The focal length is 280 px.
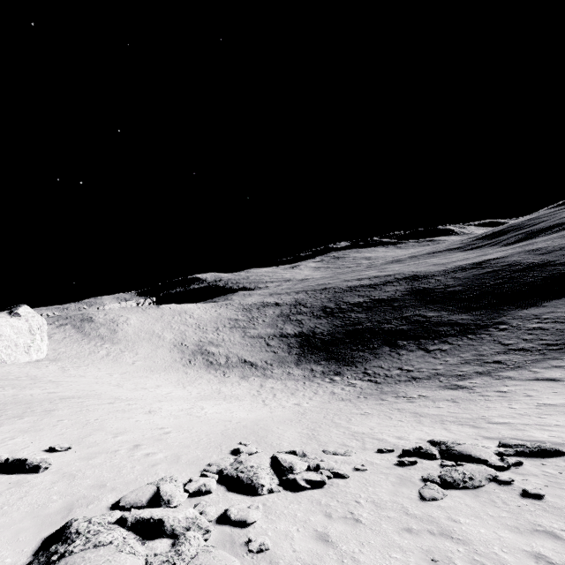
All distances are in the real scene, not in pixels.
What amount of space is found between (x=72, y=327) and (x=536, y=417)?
68968 mm

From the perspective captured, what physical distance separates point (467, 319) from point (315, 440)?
4051cm

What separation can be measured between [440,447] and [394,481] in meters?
3.80

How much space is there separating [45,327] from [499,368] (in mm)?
59784

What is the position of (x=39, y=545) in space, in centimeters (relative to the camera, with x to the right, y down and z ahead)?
(-484, 522, 562)

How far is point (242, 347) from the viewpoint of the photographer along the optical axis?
56.5 meters

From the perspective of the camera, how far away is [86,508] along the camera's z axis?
7008 mm

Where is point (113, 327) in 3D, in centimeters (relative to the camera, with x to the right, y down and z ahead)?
(-3551, 937, 5934)

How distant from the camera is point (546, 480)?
28.0 ft

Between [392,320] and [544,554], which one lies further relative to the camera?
[392,320]

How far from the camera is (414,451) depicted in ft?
38.0

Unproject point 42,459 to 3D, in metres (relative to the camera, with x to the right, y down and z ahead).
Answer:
(-7.50, 5.54, 8.84)

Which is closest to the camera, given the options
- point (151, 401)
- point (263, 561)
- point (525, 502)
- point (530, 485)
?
point (263, 561)

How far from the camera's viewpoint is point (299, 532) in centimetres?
639

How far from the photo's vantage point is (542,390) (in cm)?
1919

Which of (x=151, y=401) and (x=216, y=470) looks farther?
(x=151, y=401)

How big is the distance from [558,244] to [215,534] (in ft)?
301

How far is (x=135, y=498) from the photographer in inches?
287

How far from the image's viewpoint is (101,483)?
8.30 meters

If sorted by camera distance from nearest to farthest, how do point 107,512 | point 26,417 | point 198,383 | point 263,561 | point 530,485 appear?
1. point 263,561
2. point 107,512
3. point 530,485
4. point 26,417
5. point 198,383

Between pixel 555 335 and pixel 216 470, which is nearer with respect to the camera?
pixel 216 470

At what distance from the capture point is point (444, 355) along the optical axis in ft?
114

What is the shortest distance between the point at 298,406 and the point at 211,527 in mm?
21989
